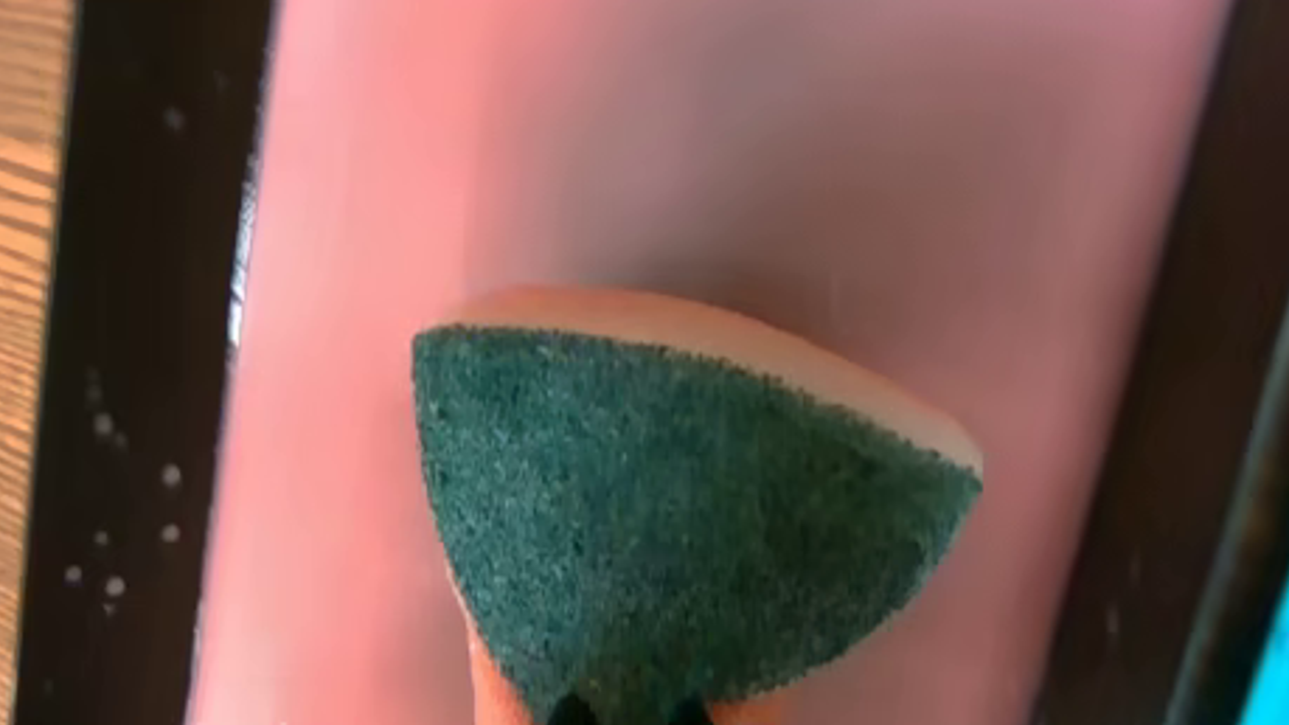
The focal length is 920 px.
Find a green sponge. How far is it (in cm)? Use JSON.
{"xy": [695, 526], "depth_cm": 8.7}
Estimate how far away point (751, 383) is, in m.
0.089
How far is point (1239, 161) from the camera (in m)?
0.133
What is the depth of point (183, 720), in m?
0.210
